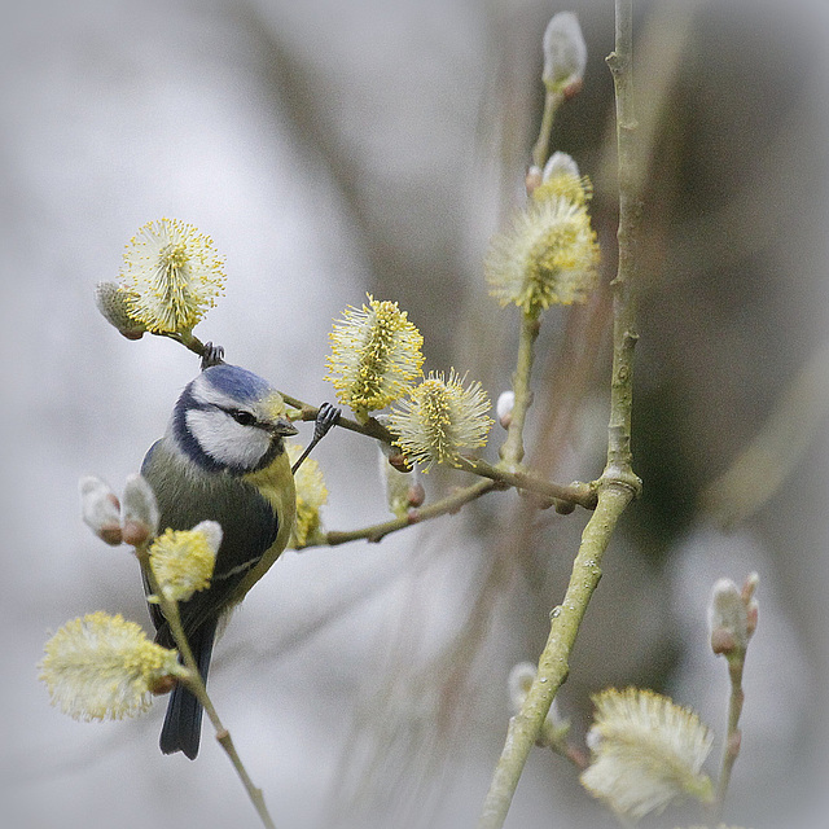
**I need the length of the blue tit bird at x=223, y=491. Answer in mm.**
About 131 mm.

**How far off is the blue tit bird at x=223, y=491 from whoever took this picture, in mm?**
That's 466 mm.

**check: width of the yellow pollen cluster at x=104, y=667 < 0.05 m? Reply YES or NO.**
YES

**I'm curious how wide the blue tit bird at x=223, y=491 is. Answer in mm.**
Maybe 47 mm.

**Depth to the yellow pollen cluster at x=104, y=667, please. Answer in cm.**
The depth is 31.4 cm.

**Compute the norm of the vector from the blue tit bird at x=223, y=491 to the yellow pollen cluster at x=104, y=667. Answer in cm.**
Close to 15.6 cm.

